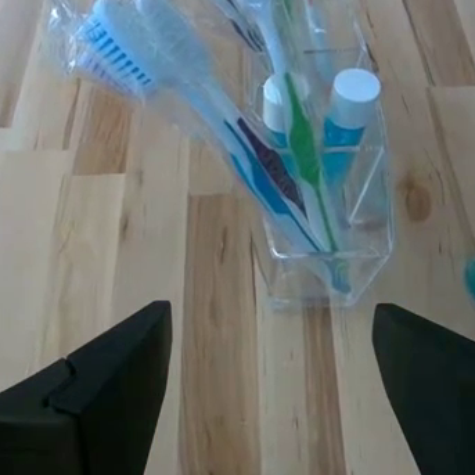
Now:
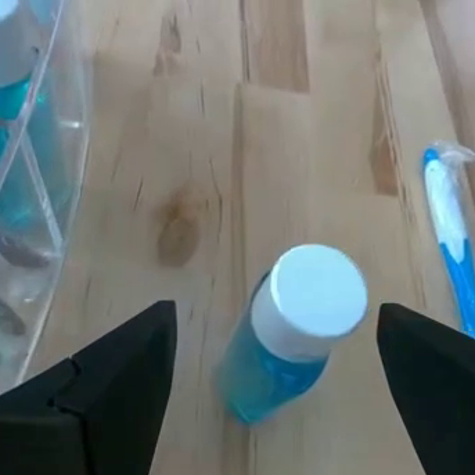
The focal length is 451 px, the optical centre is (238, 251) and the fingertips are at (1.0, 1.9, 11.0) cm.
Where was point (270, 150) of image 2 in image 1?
[463, 133]
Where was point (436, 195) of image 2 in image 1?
out of view
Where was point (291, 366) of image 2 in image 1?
out of view
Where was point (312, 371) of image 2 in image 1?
out of view
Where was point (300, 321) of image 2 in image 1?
out of view
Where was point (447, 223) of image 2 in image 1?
out of view
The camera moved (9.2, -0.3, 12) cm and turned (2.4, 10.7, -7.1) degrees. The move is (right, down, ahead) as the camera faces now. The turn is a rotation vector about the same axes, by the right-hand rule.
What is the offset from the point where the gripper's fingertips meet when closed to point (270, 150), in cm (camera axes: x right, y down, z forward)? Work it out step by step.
Same point in image 1: (463, 133)
Lens distortion: small
Corrected for the turn = (463, 133) rotated by (-2.4, -10.7, 7.1) degrees = (375, 182)
Shift in x = 375 − 270 = 105 px
Pixels from centre = 375 − 238 = 137 px
Depth = (focal length × move right − pixels from centre × move ahead) ÷ shift = (451 × 9.2 − 137 × 12) ÷ 105 = (4149.2 − 1644) ÷ 105 = 2505.2 ÷ 105 = 23.9 cm
Right of the camera = (x − centre x) × depth ÷ focal length = (270 − 238) × 23.9 ÷ 451 = 1.7 cm
Down from the camera = (y − centre y) × depth ÷ focal length = (150 − 251) × 23.9 ÷ 451 = -5.4 cm
Offset = (right, down, depth) − fingertips = (1.7, -5.4, 23.9) − (1.0, 1.9, 11.0) = (0.7, -7.3, 12.9) cm
Between the fingers? no
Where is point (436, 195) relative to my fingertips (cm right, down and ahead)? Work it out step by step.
Same point in image 1: out of view, so can't triangulate
Depth ≈ 23.0 cm
Right of the camera = (x − centre x) × depth ÷ focal length = (436 − 238) × 23.0 ÷ 451 = 10.1 cm
Down from the camera = (y − centre y) × depth ÷ focal length = (195 − 251) × 23.0 ÷ 451 = -2.9 cm
Offset = (right, down, depth) − fingertips = (10.1, -2.9, 23.0) − (1.0, 1.9, 11.0) = (9.1, -4.8, 12.0) cm
Between the fingers? no
